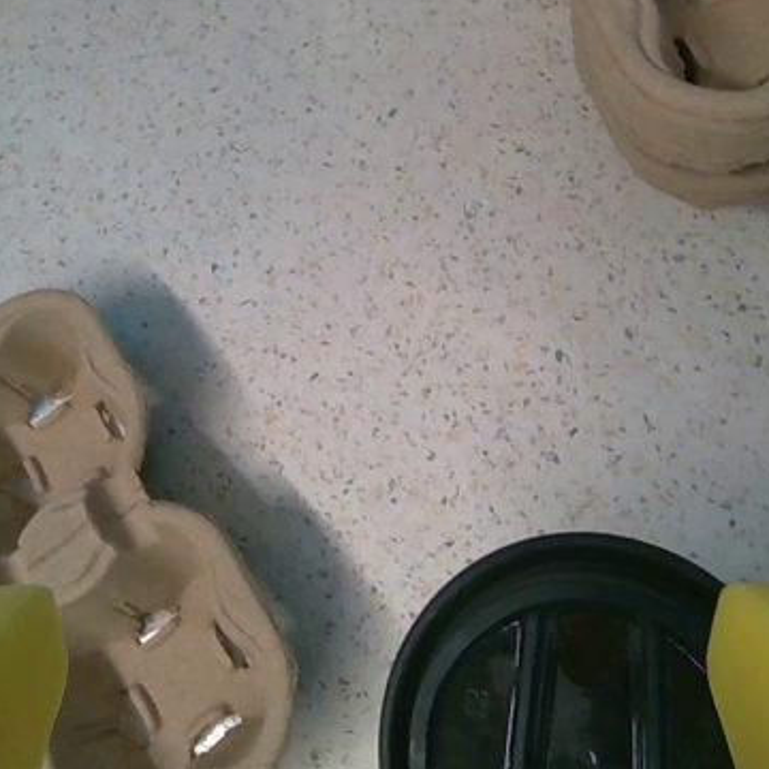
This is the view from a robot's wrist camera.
**Question:** If the arm on the image's right takes whichever of the two is further right, which does it take, the black lid located at (547, 697) or the brown cup carrier located at (16, 441)?
**Answer:** The black lid

**Question:** To carry something from the black lid located at (547, 697) over to the brown cup carrier located at (16, 441), which direction in the camera image does the arm travel, right or left?
**Answer:** Left

**Question:** If fog creeps into the image from the top edge, which of the brown cup carrier located at (16, 441) or the black lid located at (547, 697) is swallowed first?
**Answer:** The brown cup carrier

**Question:** A robot must reject the incorrect claim about distance to the camera. Which does it reject: the brown cup carrier located at (16, 441) is nearer or the black lid located at (547, 697) is nearer?
**Answer:** The brown cup carrier is nearer

